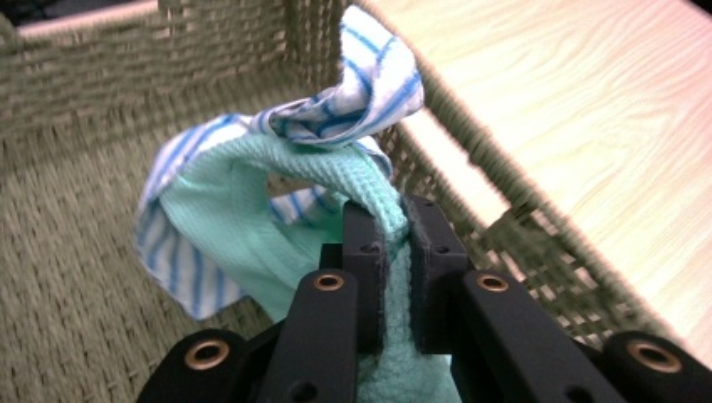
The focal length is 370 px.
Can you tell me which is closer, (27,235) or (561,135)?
(27,235)

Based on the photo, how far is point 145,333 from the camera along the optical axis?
208 mm

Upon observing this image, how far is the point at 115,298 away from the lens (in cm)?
21.5

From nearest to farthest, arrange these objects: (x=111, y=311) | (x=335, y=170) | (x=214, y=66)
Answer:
(x=335, y=170) < (x=111, y=311) < (x=214, y=66)

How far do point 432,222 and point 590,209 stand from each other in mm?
274

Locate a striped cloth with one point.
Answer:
[370,93]

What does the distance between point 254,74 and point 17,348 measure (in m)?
0.241

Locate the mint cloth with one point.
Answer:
[244, 219]

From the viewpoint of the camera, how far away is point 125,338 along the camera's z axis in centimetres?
20.5

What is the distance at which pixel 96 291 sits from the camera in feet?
0.705

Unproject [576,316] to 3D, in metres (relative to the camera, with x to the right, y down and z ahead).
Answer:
(0.096, 0.050, 0.158)

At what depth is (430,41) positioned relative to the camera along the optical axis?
1.232ft

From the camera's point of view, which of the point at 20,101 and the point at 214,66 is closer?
the point at 20,101

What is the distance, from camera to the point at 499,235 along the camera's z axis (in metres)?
0.180

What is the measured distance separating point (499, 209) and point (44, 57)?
0.330 m

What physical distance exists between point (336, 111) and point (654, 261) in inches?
12.37

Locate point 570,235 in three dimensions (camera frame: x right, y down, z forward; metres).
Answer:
(0.085, 0.014, 0.144)

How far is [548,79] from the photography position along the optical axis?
1.226 ft

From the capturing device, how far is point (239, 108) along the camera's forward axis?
0.294 meters
